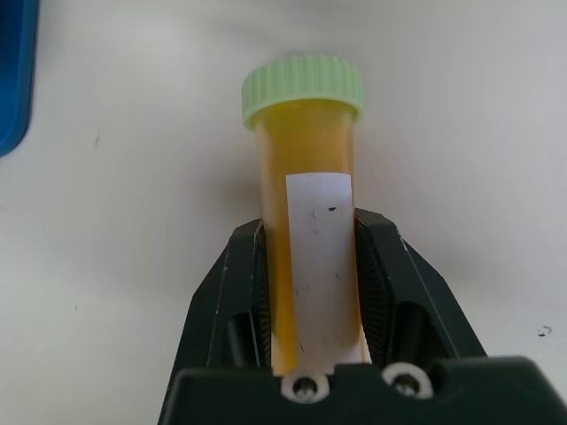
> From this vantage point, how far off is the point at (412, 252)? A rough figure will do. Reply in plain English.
Measured from the camera, the point at (412, 252) is 0.07 m away.
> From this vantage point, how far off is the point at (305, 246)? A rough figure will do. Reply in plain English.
Measured from the camera, the point at (305, 246) is 0.08 m away.
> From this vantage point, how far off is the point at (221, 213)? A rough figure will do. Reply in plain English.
Measured from the camera, the point at (221, 213) is 0.11 m away.
